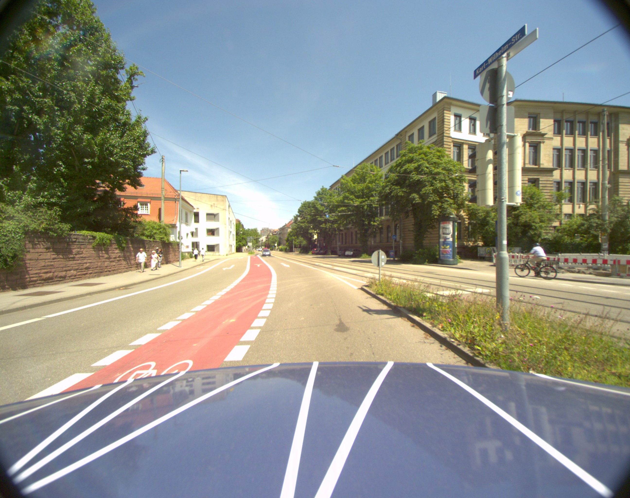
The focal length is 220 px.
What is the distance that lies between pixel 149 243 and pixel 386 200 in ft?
72.4

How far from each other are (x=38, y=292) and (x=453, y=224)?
86.5 feet

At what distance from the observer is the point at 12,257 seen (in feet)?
26.7

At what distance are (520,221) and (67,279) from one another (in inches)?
1286

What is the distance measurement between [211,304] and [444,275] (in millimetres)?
12395

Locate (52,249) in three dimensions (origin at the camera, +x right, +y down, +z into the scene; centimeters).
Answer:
(-1177, -9, 987)

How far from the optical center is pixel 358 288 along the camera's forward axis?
8956mm

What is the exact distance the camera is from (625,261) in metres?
13.8

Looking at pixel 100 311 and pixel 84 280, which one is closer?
pixel 100 311

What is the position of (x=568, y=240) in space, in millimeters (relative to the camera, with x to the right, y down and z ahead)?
(21611, -904, 18984)

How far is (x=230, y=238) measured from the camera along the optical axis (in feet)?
175

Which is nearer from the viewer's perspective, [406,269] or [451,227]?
[406,269]

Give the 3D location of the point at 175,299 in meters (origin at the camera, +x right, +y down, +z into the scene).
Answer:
(-5.10, 1.74, 8.04)

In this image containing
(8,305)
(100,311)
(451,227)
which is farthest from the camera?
(451,227)

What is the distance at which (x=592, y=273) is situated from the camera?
47.7ft

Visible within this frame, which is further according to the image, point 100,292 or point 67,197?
point 67,197

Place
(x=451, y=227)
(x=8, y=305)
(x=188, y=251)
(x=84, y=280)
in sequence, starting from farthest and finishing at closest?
(x=188, y=251) > (x=451, y=227) > (x=84, y=280) > (x=8, y=305)

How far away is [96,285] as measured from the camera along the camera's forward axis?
10608mm

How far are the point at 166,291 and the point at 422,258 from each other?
21.2 m

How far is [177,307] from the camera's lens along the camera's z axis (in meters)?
6.85

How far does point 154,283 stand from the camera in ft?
40.5

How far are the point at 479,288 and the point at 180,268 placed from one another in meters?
21.0

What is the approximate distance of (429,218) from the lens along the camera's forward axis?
2135 cm
